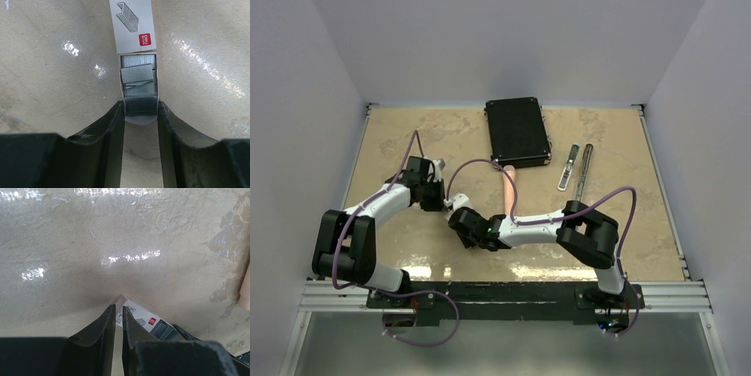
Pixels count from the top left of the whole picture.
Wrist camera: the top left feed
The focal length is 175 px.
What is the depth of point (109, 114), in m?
0.110
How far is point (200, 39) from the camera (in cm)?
14.2
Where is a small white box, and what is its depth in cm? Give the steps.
Location: (131, 12)
Edges: (112, 16), (151, 11)
Span in the image = sqrt((151 - 112)^2 + (16 - 11)^2) = 39 px
Actual span ≈ 3.0 cm
Depth = focal length * actual span / span in the image = 175 * 3.0 / 39 = 13.5 cm
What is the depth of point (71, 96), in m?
0.155
